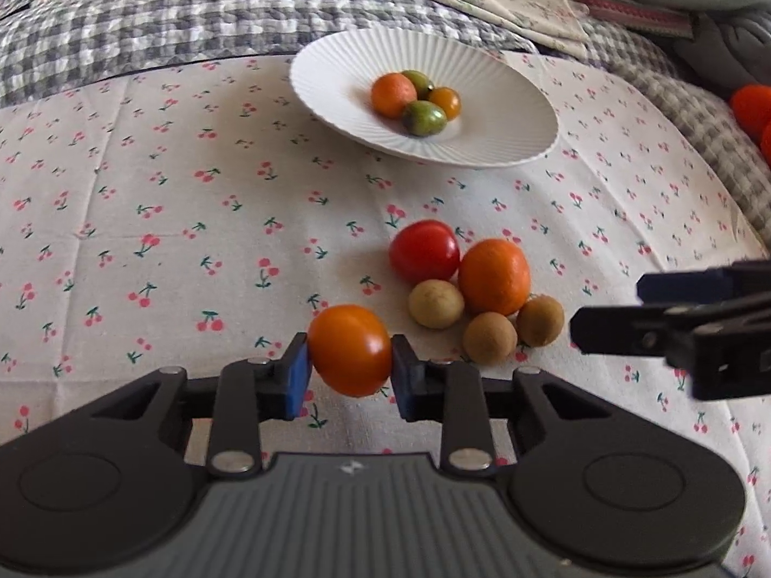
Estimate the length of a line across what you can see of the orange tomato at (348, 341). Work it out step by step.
Actual size ≈ 3.5 cm
Edge pixels: (343, 305), (358, 398)
Size in pixels = √((358 − 343)² + (398 − 305)²) = 94 px
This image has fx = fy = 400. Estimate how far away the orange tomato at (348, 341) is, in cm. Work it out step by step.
Distance = focal length × actual size / size in pixels = 400 × 3.5 / 94 = 14.9 cm
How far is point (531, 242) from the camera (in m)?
0.25
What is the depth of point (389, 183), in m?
0.27
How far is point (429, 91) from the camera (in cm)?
31.4
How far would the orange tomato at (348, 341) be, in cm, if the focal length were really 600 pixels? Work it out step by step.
Distance = focal length × actual size / size in pixels = 600 × 3.5 / 94 = 22.3 cm
